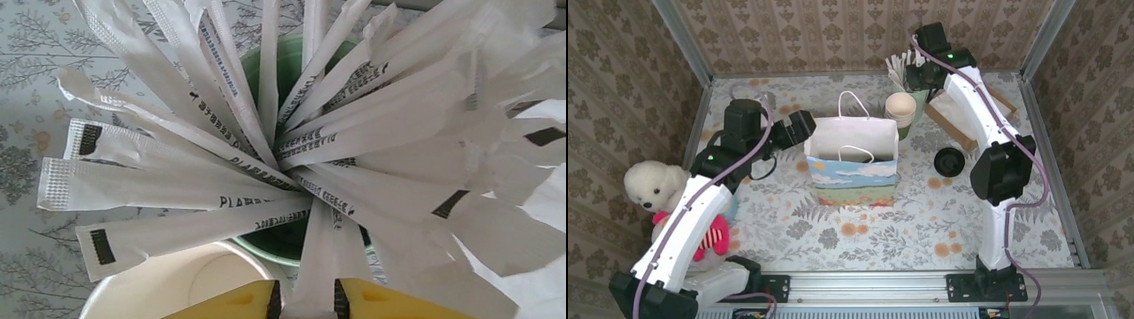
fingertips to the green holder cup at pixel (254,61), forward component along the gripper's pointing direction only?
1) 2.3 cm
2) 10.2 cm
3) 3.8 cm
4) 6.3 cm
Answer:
2) 10.2 cm
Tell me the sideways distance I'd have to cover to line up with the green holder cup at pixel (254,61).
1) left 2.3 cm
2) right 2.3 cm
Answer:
1) left 2.3 cm
